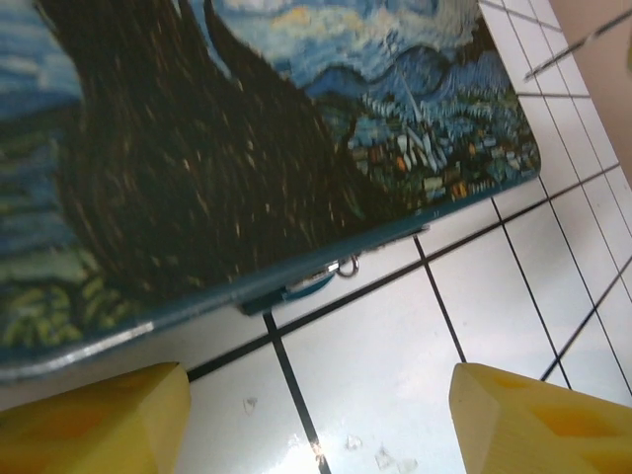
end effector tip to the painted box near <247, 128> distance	6.1 centimetres
